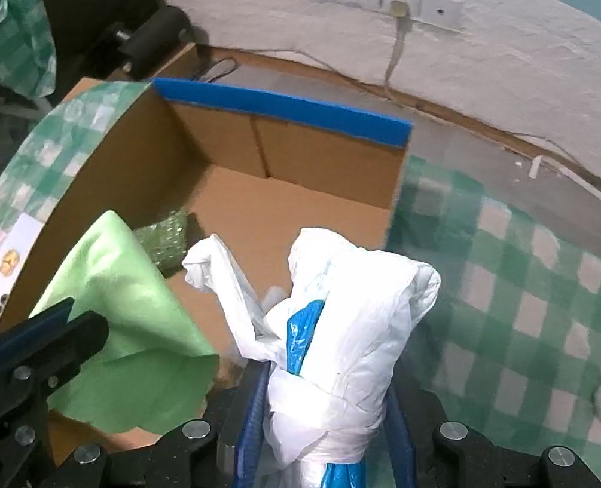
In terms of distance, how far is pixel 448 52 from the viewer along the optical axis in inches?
27.04

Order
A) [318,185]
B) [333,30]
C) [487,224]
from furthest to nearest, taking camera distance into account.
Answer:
[333,30], [318,185], [487,224]

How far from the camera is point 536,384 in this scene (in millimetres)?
247

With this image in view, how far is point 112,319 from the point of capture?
142mm

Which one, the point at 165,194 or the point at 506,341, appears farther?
the point at 165,194

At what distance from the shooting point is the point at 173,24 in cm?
84.8

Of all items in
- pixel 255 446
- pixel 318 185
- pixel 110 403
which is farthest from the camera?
pixel 318 185

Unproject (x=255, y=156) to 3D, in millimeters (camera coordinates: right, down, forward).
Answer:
(-42, -80, 331)

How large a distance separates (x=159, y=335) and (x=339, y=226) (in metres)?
0.211

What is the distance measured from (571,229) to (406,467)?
2.877 ft

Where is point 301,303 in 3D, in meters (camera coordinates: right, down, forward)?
(0.000, 0.018, 0.109)

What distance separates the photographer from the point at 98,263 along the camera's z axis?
0.471ft

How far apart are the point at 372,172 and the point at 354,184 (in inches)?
1.06

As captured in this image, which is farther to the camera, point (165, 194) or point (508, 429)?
point (165, 194)

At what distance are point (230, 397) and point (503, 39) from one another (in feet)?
2.626

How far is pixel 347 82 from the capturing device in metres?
0.910

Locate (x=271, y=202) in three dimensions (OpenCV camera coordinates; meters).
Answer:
(-0.027, -0.039, 0.343)

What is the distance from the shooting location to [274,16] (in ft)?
2.713

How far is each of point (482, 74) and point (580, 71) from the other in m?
0.229

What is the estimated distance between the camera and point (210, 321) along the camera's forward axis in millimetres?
297

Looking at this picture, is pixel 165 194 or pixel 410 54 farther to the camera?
pixel 410 54

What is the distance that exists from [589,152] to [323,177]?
0.766 meters

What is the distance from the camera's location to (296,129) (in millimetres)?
278
